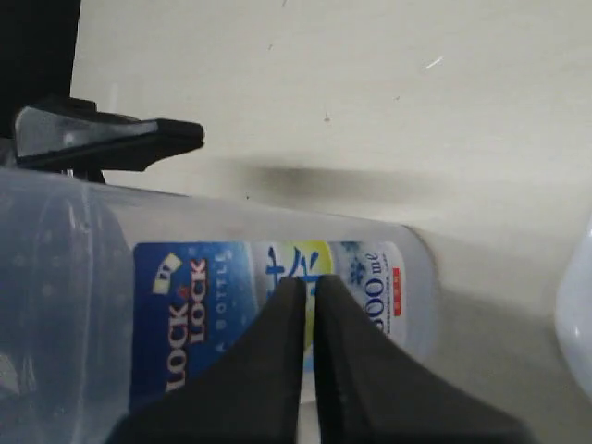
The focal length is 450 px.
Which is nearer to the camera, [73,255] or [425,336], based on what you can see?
[73,255]

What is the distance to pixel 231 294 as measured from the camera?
114 millimetres

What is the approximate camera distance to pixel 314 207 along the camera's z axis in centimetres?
23.6

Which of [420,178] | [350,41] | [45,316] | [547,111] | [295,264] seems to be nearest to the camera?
[45,316]

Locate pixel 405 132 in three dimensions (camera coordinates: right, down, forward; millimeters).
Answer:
(48, -31, 197)

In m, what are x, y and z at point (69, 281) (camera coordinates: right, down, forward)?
(-0.046, 0.016, 0.095)

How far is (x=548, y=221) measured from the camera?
0.15 metres

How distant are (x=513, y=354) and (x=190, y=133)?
13.6 cm

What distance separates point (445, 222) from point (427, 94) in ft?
0.18

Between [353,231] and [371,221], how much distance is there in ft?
0.07

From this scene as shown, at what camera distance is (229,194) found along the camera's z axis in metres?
0.30

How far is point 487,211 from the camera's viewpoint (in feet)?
0.55

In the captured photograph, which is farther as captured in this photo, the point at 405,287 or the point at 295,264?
the point at 405,287

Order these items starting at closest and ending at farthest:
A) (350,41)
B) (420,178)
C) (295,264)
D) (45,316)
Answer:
(45,316) → (295,264) → (420,178) → (350,41)

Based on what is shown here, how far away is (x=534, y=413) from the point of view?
0.15m

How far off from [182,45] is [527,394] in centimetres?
33.9

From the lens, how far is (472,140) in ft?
0.57

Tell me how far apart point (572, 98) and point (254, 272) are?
0.12m

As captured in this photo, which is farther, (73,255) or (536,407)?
(536,407)

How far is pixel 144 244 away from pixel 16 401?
0.127ft

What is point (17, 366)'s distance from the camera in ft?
0.28

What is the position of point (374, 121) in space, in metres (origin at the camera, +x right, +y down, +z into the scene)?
(0.037, -0.038, 0.211)

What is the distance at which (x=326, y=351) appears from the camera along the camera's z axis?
91 millimetres
